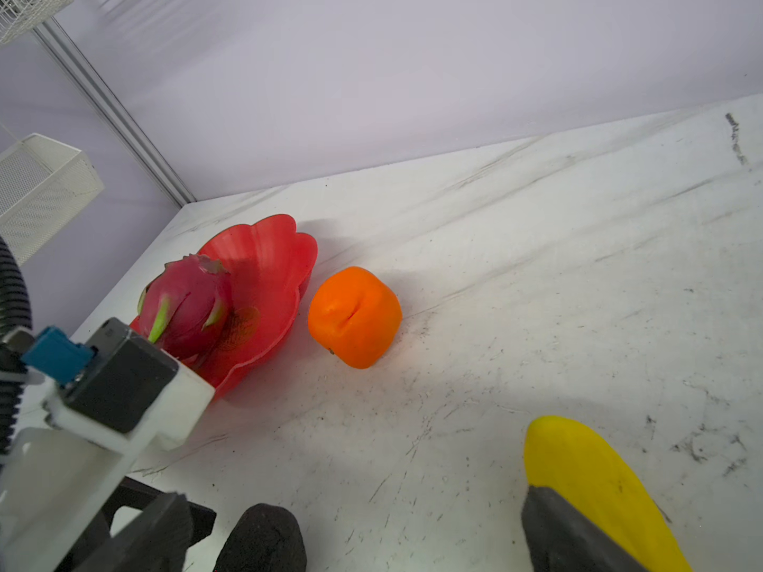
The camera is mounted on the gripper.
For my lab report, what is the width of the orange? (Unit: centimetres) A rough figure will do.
To grasp the orange, the gripper must open about 7 centimetres.

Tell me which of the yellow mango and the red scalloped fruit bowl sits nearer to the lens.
Of the yellow mango and the red scalloped fruit bowl, the lower depth value goes to the yellow mango.

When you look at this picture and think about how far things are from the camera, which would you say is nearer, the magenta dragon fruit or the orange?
Between the orange and the magenta dragon fruit, the nearer to the camera turns out to be the orange.

